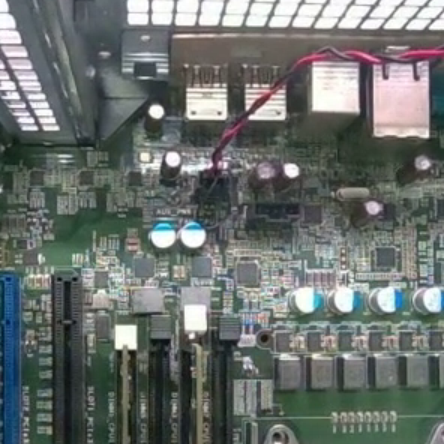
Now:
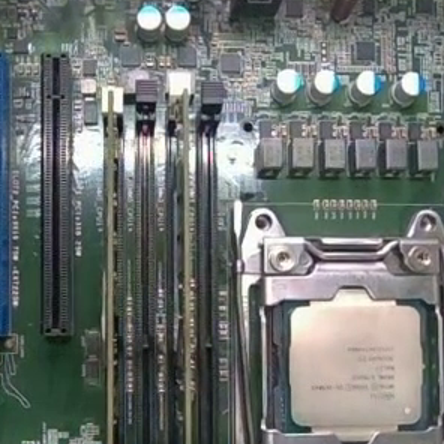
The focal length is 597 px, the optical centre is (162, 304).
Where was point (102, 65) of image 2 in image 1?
[114, 276]
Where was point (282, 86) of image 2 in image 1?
[301, 305]
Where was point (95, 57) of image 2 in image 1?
[107, 268]
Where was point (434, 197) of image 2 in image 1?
out of view
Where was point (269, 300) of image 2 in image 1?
out of view
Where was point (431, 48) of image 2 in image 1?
out of view
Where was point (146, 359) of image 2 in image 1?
out of view
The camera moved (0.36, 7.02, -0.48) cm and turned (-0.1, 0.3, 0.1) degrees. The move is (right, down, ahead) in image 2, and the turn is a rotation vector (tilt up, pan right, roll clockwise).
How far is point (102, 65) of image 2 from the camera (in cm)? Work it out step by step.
Same point in image 1: (114, 276)
Lens distortion: small
Without the rotation = (114, 276) rotated by (0.1, -0.3, -0.1) degrees = (111, 275)
Disparity in y = 275 - 65 = 210 px
Pixels from centre = 275 - 304 = -29 px
Depth = (focal length × move down - pixels from centre × move ahead) / disparity = (597 × 7.02 - (-29) × (-0.48)) / 210 = (4190.94 - 13.92) / 210 = 4177.02 / 210 = 19.9 cm
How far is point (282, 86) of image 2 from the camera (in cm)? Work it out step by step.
Same point in image 1: (301, 305)
Lens distortion: small
Without the rotation = (301, 305) rotated by (0.1, -0.3, -0.1) degrees = (298, 304)
Disparity in y = 304 - 86 = 218 px
Pixels from centre = 304 - 304 = 0 px
Depth = (focal length × move down - pixels from centre × move ahead) / disparity = (597 × 7.02 - 0 × (-0.48)) / 218 = (4190.94 - 0) / 218 = 4190.94 / 218 = 19.2 cm
